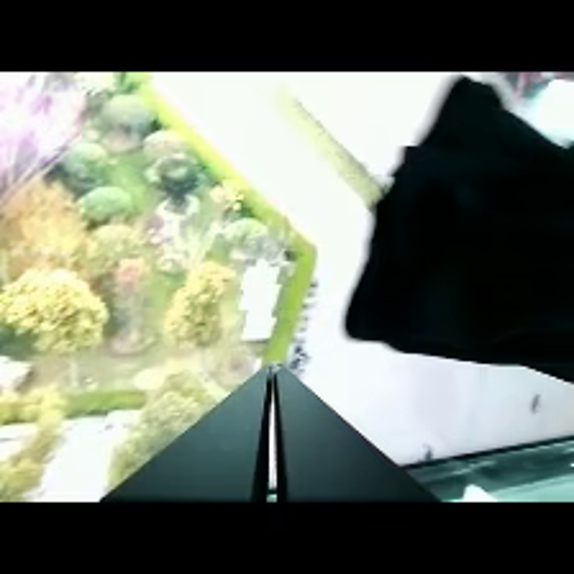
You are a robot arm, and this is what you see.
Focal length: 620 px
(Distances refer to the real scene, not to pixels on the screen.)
The spot at x=198, y=119 is how far from the spot at x=321, y=367? Roughly is fine.
Approx. 0.18m

Work out how far the spot at x=262, y=324 is from the camera's viewpoint. Roughly is fine.
Approx. 0.38m

Check whether the distance from the camera to the spot at x=231, y=88 is below 0.1m. (yes/no)
No

Looking at this photo, what's the depth of the spot at x=267, y=331? Roughly is fine.
Approx. 0.38m

Is the spot at x=321, y=367 or is the spot at x=198, y=119 the farther one from the camera?
The spot at x=321, y=367

What is the true 3D distance from the spot at x=211, y=134 to the spot at x=231, y=88? Roughly is fine.
Approx. 0.03m

Report the depth value at the spot at x=211, y=134. Roughly is fine.
Approx. 0.34m

